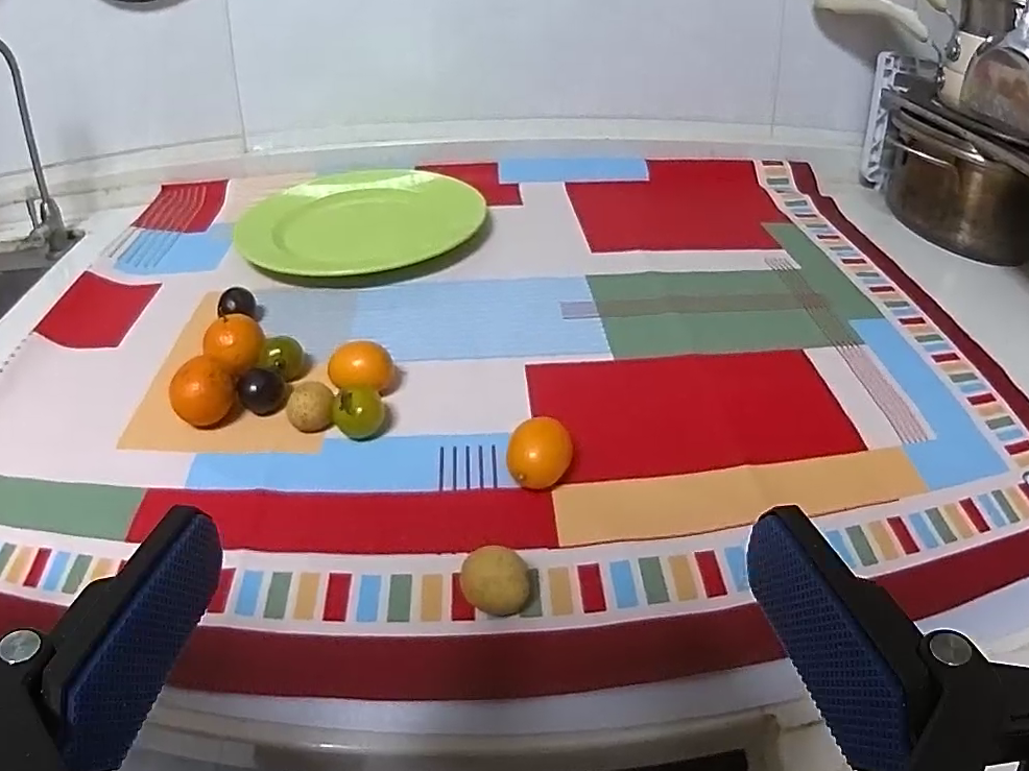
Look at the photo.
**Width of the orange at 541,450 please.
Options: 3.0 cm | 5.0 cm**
3.0 cm

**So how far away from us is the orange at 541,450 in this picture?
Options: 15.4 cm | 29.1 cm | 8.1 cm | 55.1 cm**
29.1 cm

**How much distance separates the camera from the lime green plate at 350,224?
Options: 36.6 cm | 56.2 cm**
56.2 cm

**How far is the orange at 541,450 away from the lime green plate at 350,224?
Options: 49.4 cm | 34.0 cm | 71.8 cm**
34.0 cm

